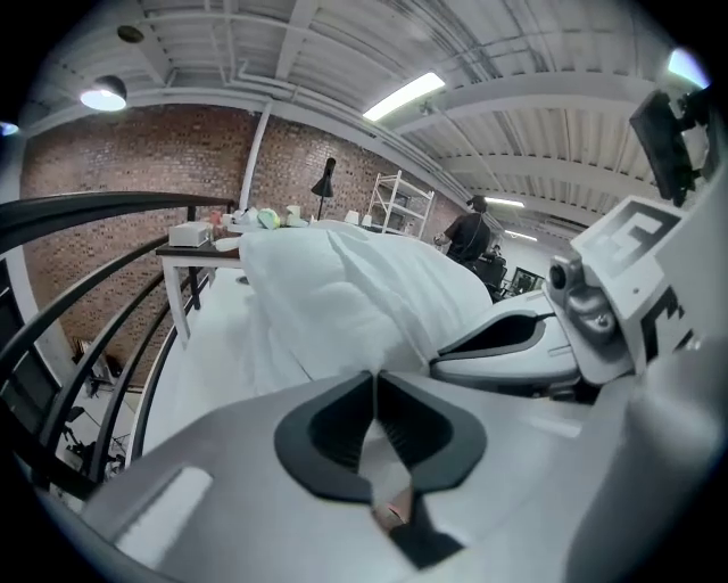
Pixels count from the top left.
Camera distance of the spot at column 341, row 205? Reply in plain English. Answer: It's 2.89m away.
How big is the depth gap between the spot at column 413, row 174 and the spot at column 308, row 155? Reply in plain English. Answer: About 1.06m further away.
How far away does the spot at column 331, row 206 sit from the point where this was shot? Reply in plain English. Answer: The camera is 2.80m from the spot at column 331, row 206.
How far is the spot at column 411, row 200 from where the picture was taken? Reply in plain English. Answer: Somewhere near 3.57m.
